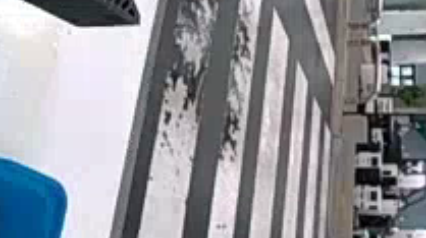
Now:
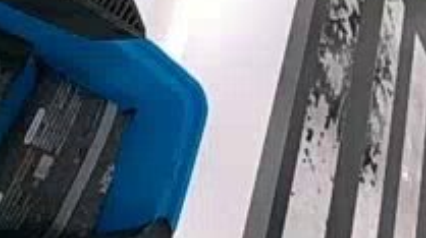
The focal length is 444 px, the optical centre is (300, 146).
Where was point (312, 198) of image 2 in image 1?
[171, 180]
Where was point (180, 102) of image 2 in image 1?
[40, 202]
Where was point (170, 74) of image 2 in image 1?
[29, 182]
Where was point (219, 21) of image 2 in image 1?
[71, 90]
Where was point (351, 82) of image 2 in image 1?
[209, 61]
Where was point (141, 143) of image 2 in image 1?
out of view
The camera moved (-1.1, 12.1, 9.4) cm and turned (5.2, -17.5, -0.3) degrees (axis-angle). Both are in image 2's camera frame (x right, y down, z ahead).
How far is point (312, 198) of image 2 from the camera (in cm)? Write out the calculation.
In image 1: (171, 180)
Lens distortion: small
Without the rotation = (171, 180) rotated by (-5.2, 17.5, 0.3) degrees = (309, 219)
Disparity in y = 219 - 198 = 21 px
Pixels from centre = 219 - 146 = 73 px
Depth = (focal length × move down - pixels from centre × move ahead) / disparity = (444 × 12.1 - 73 × 9.4) / 21 = (5372.4 - 686.2) / 21 = 4686.2 / 21 = 223.2 cm
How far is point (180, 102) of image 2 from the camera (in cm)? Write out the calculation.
In image 1: (40, 202)
Lens distortion: small
Without the rotation = (40, 202) rotated by (-5.2, 17.5, 0.3) degrees = (196, 234)
Disparity in y = 234 - 102 = 132 px
Pixels from centre = 234 - 146 = 88 px
Depth = (focal length × move down - pixels from centre × move ahead) / disparity = (444 × 12.1 - 88 × 9.4) / 132 = (5372.4 - 827.2) / 132 = 4545.2 / 132 = 34.4 cm
